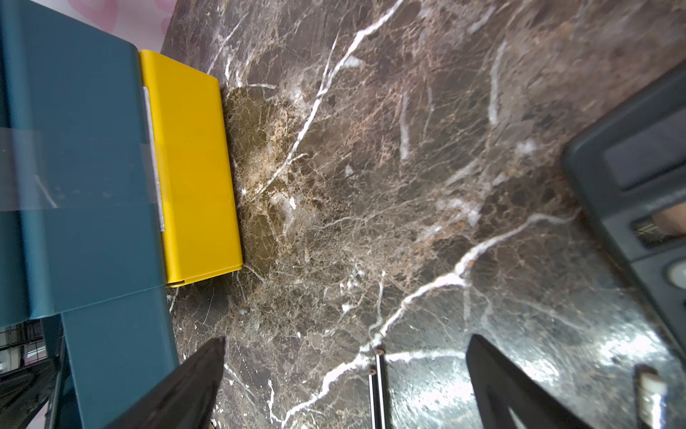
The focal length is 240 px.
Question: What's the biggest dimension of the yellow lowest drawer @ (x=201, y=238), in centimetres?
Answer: about 20 centimetres

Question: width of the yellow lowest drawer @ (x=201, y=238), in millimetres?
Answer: about 68 millimetres

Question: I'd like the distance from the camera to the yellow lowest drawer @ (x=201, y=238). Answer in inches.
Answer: about 9 inches

